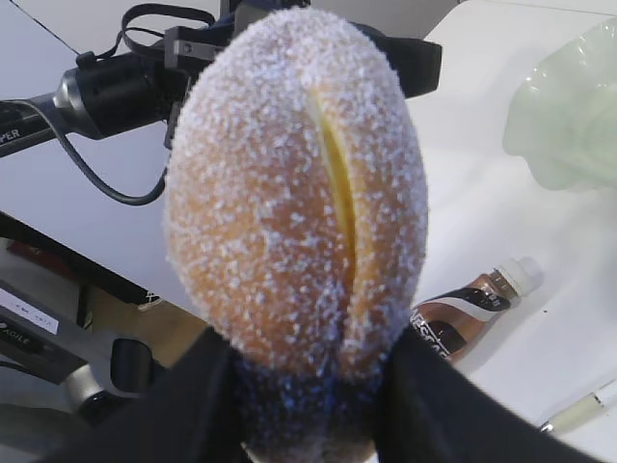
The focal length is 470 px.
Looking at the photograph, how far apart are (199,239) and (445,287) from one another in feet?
1.512

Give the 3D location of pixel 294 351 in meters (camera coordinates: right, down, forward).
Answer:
(-0.003, 0.024, 0.082)

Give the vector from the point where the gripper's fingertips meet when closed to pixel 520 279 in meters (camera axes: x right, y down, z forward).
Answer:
(0.188, 0.034, 0.302)

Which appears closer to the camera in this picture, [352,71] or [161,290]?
[352,71]

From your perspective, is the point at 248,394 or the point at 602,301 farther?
the point at 602,301

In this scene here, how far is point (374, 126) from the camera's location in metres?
0.084

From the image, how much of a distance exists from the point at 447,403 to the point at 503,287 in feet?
1.265

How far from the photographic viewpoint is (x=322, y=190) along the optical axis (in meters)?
0.084

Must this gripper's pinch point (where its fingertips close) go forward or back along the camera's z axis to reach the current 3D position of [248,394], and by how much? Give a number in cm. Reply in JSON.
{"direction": "back", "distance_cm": 3.3}

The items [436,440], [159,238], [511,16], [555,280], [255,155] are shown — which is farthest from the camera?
[159,238]

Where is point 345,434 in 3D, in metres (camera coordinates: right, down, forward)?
(0.007, 0.041, 0.089)

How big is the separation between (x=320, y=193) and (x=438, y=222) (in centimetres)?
51.2

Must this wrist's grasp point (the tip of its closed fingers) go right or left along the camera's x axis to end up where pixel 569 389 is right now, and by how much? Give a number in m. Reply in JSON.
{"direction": "right", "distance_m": 0.206}

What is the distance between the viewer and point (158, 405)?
0.243ft

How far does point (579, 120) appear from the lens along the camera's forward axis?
1.692 feet

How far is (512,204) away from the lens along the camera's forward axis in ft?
1.685

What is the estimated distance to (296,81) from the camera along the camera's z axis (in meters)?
0.088

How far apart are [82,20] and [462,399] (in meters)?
1.034

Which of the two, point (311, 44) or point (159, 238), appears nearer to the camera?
point (311, 44)

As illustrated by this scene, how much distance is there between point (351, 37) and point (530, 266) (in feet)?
1.414

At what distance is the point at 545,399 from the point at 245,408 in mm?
373

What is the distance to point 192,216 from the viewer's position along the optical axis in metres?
0.087

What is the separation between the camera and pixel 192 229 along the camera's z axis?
0.286ft

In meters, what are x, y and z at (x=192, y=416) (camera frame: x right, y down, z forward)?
(-0.018, 0.030, 0.071)

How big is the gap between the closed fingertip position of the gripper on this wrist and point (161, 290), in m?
1.236

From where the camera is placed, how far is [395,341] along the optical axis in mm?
92

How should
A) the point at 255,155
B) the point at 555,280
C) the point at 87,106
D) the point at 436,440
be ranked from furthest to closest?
the point at 555,280, the point at 87,106, the point at 255,155, the point at 436,440
